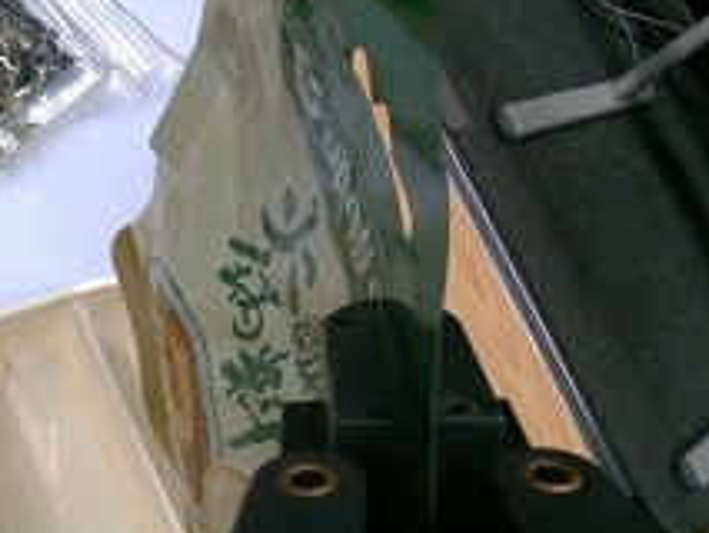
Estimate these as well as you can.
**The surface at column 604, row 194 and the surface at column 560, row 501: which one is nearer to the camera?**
The surface at column 560, row 501.

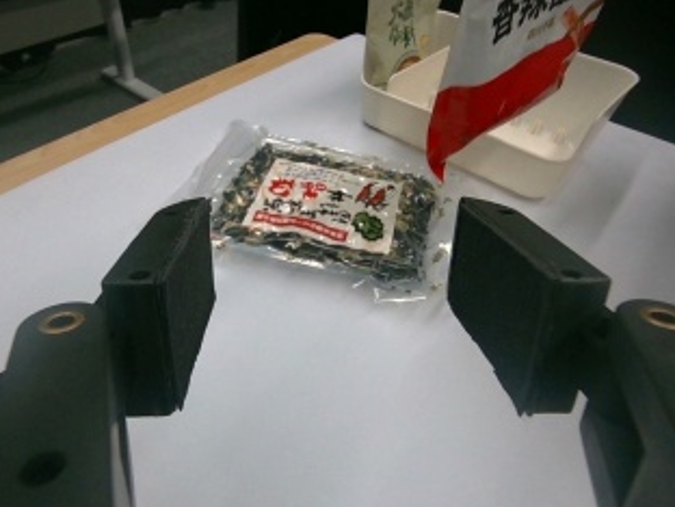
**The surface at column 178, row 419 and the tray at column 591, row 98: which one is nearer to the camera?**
The surface at column 178, row 419.

